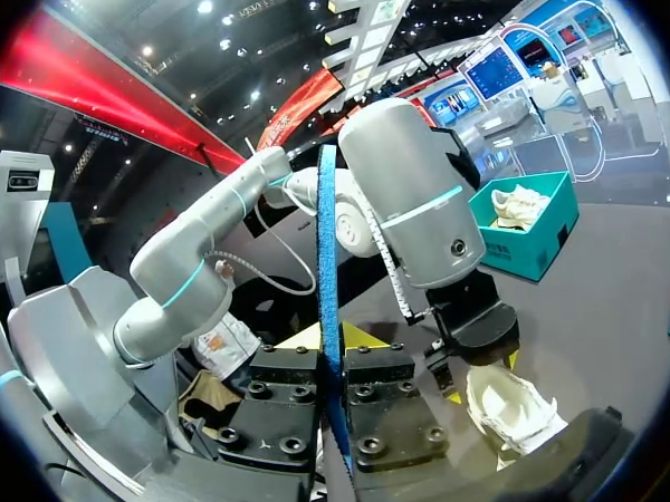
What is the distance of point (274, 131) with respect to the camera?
585.9 centimetres

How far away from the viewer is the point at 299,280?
267.1 cm

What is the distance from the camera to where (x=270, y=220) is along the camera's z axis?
2600 millimetres

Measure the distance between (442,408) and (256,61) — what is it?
6445 mm

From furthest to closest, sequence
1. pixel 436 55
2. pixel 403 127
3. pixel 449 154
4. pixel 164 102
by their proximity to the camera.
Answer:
pixel 436 55
pixel 164 102
pixel 449 154
pixel 403 127

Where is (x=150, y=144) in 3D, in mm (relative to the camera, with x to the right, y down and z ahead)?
(-4761, -2660, 4236)

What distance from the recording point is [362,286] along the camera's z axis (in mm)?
2756

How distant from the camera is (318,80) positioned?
545.7cm

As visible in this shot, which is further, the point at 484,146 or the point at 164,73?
the point at 484,146

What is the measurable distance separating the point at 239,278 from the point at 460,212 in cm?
271.8

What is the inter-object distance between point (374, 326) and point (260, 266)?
2.130 metres

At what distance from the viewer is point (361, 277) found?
2.757m

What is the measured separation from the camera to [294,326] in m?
2.776

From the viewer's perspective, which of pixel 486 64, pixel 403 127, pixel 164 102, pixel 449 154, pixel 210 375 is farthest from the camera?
pixel 486 64

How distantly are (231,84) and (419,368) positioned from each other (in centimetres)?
643.9

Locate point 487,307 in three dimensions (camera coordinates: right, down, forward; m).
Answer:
(0.156, 0.060, 0.202)

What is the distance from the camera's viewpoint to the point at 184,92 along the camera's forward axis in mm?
3678

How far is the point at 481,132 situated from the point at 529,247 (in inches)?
262.88

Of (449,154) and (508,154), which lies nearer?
(449,154)

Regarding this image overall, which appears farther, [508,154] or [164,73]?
[508,154]

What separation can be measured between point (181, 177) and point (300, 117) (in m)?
3.772

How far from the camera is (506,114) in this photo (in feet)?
14.412

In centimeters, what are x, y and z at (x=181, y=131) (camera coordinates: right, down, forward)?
(-387.4, -296.3, 447.0)
